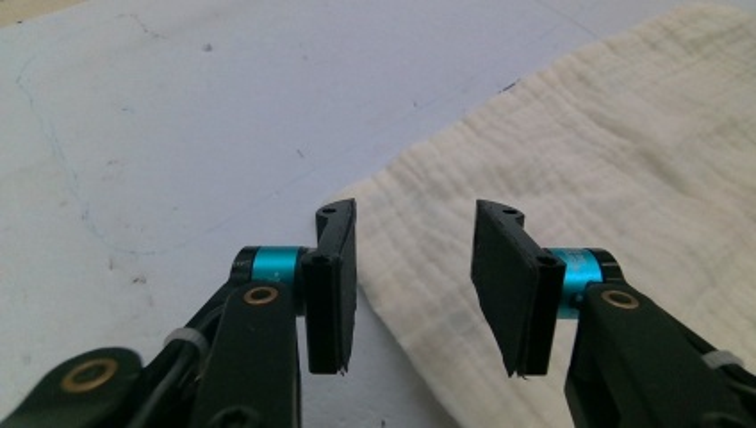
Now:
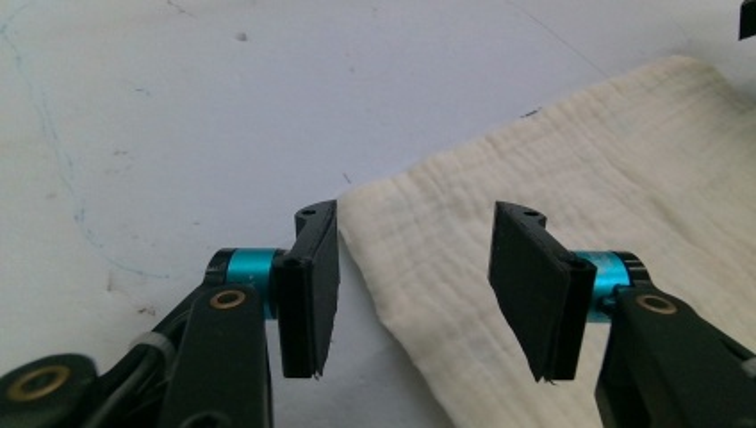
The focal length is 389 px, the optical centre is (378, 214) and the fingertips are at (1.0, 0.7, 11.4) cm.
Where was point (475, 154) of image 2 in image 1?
[451, 137]
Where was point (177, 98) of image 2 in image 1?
[156, 111]
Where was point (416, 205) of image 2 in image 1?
[397, 199]
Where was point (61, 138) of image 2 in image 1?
[67, 158]
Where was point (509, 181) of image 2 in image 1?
[486, 155]
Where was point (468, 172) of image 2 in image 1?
[444, 155]
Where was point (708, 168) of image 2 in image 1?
[717, 114]
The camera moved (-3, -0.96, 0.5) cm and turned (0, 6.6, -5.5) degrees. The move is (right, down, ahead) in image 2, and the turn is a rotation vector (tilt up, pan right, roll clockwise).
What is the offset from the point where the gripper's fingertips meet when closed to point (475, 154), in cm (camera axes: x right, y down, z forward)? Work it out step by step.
Same point in image 1: (451, 137)
Lens distortion: small
With the camera's turn undone = (451, 137) rotated by (0, -6.6, 5.5) degrees = (412, 143)
Parallax in x = 412 − 475 = -63 px
Pixels from centre = 412 − 378 = 34 px
Depth = (focal length × move right − pixels from centre × move ahead) / parallax = (389 × (-3) − 34 × 0.5) / (-63) = (-1167 − 17) / (-63) = -1184 / (-63) = 18.8 cm
Right of the camera = (x − centre x) × depth / focal length = (475 − 378) × 18.8 / 389 = 4.7 cm
Down from the camera = (y − centre y) × depth / focal length = (154 − 214) × 18.8 / 389 = -2.9 cm
From the fingertips = (right, down, depth) − fingertips = (4.7, -2.9, 18.8) − (1.0, 0.7, 11.4) = (3.7, -3.6, 7.4) cm
Between the fingers? no
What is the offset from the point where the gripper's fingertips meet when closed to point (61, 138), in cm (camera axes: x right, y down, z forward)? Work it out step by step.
Same point in image 1: (67, 158)
Lens distortion: small
With the camera's turn undone = (67, 158) rotated by (0, -6.6, 5.5) degrees = (-6, 117)
Parallax in x = -6 − 61 = -67 px
Pixels from centre = -6 − 378 = -384 px
Depth = (focal length × move right − pixels from centre × move ahead) / parallax = (389 × (-3) − (-384) × 0.5) / (-67) = (-1167 − (-192)) / (-67) = -975 / (-67) = 14.6 cm
Right of the camera ≈ -12.1 cm
Down from the camera ≈ -2.9 cm
From the fingertips = (right, down, depth) − fingertips = (-12.1, -2.9, 14.6) − (1.0, 0.7, 11.4) = (-13.1, -3.6, 3.2) cm
Between the fingers? no
